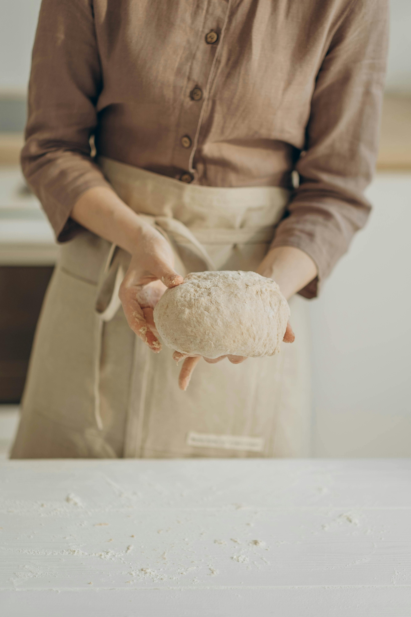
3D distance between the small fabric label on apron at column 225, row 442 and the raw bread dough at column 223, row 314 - 370 mm.
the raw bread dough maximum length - 160 mm.
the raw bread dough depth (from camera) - 830 mm.
